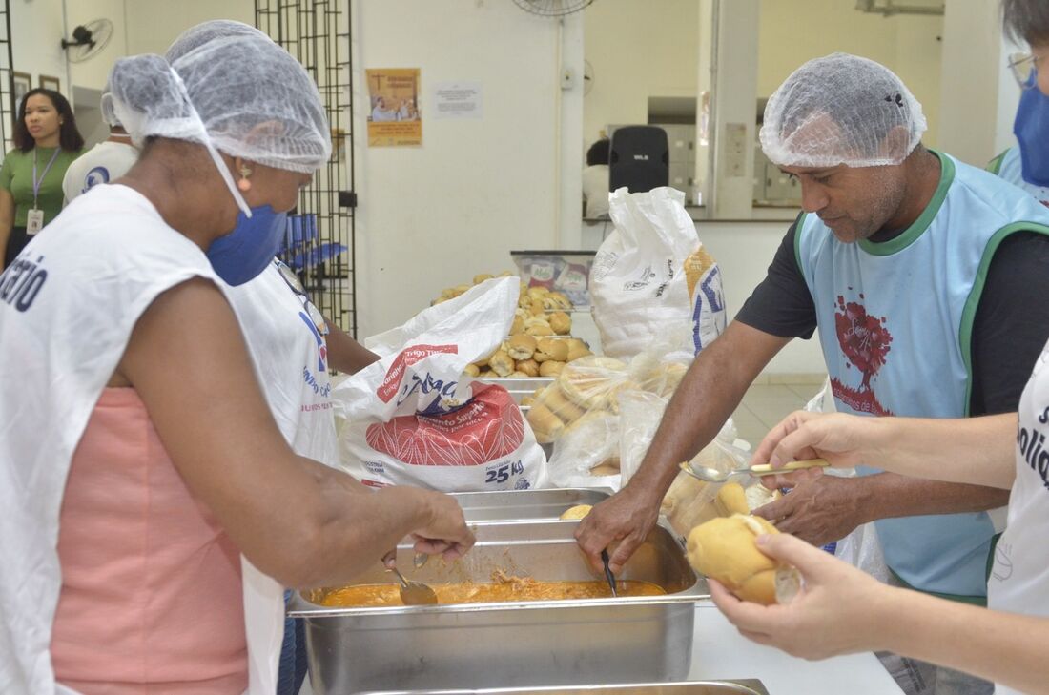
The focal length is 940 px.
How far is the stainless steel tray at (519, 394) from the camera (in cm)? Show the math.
Edges: (475, 380), (553, 380)
Actual span ≈ 23.8 cm
Apparent span = 553 − 475 = 78 px
Distance from the camera = focal length × actual span / apparent span = 940 × 23.8 / 78 = 286.8 cm
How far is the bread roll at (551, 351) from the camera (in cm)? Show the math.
Edges: (534, 350), (568, 350)
Actual span ≈ 10.9 cm
Apparent span = 568 − 534 = 34 px
Distance from the camera = focal length × actual span / apparent span = 940 × 10.9 / 34 = 301.4 cm
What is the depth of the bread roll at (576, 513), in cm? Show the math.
Edges: (559, 517), (591, 509)
Actual span ≈ 6.1 cm
Apparent span = √((591 − 559)² + (517 − 509)²) = 33 px
Distance from the camera = focal length × actual span / apparent span = 940 × 6.1 / 33 = 173.8 cm
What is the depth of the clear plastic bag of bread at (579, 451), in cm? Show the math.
Edges: (588, 412), (588, 487)
Actual span ≈ 17.8 cm
Apparent span = 487 − 412 = 75 px
Distance from the camera = focal length × actual span / apparent span = 940 × 17.8 / 75 = 223.1 cm
